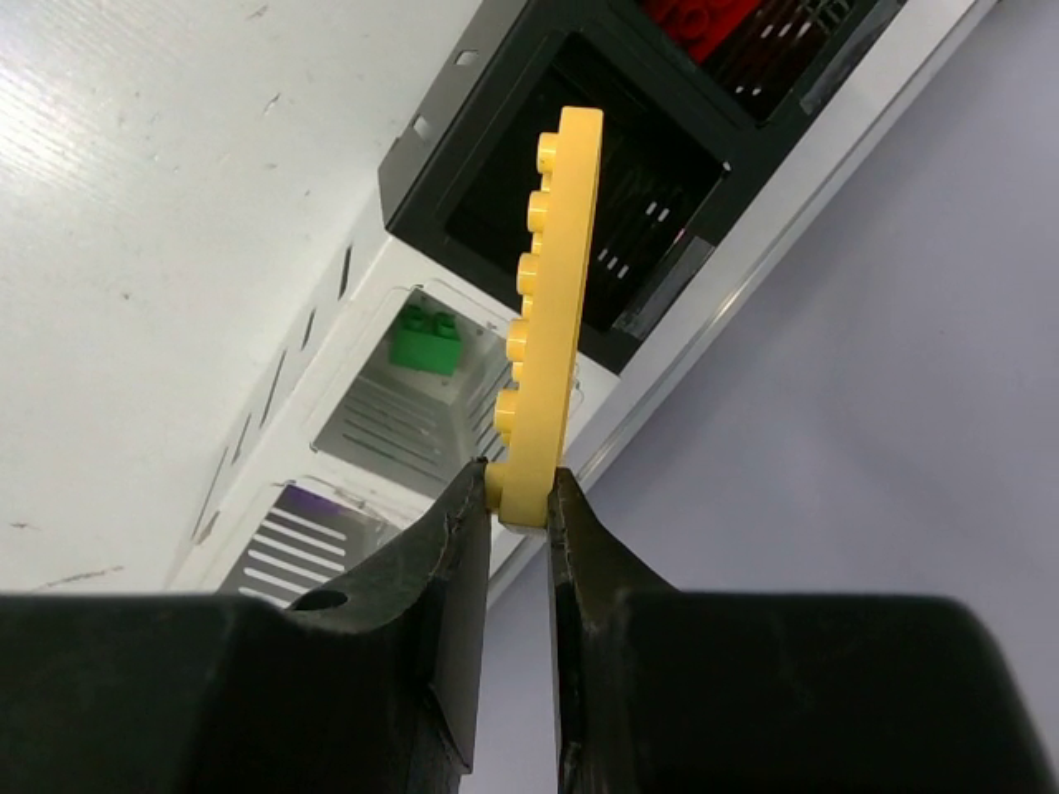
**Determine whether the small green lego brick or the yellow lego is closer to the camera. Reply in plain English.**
It looks like the yellow lego is nearer.

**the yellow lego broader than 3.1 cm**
nope

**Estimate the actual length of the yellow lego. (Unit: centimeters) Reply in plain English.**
Around 9.4 cm long.

